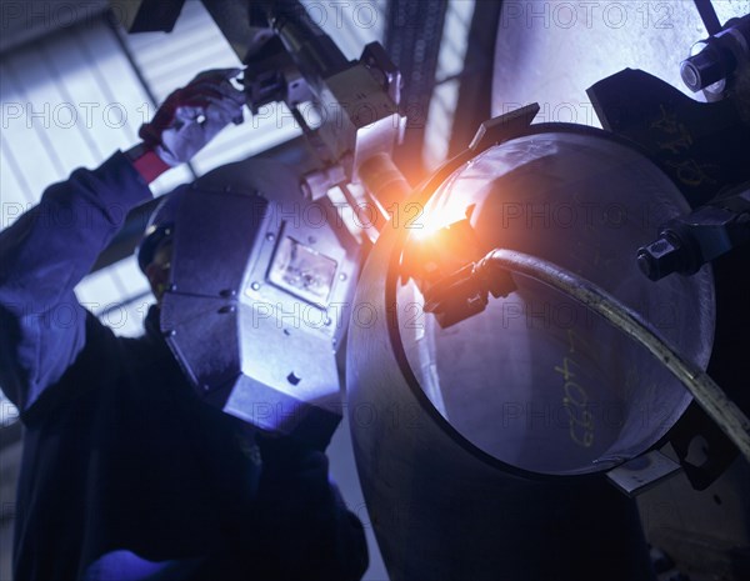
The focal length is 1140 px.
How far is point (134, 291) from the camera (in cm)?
210.5
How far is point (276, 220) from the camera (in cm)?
154.3
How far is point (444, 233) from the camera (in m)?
1.186
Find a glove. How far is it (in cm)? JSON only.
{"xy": [194, 115], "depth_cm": 164.8}
